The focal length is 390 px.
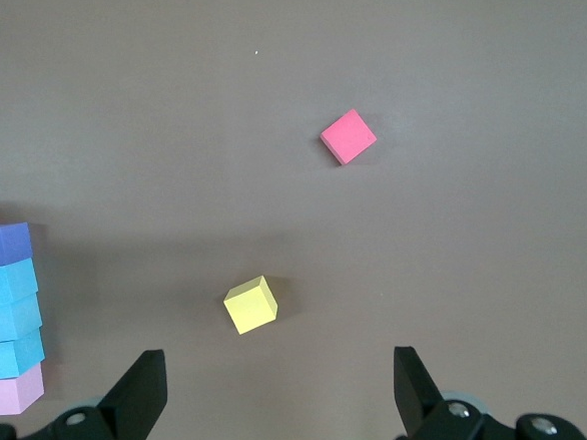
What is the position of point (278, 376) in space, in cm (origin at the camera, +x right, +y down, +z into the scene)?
(-2.5, 27.2, 67.7)

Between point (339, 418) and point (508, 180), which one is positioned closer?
point (508, 180)

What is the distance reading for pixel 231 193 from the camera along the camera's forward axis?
64.1 cm

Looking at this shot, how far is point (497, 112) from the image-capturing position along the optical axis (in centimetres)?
60.8

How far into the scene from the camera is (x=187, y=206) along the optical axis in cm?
64.7

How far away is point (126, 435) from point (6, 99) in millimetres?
711

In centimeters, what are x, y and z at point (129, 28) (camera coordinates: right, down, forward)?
(-26.0, -30.4, 61.4)

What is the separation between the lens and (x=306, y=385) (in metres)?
0.678

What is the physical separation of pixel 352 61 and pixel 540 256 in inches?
17.67

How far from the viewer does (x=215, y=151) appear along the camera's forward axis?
0.634m

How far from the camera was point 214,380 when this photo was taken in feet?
2.240

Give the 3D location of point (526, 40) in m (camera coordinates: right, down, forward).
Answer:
(0.369, -0.284, 0.593)

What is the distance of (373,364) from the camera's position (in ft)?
2.192

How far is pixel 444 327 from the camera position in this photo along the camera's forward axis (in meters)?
0.655

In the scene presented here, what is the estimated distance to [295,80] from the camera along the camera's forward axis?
615 mm

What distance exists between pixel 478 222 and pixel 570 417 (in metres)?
0.391

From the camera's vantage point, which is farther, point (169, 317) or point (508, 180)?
point (169, 317)

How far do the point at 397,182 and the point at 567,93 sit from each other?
1.007 ft

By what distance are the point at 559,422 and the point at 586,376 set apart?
75.1 cm

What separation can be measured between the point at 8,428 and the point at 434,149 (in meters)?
0.622
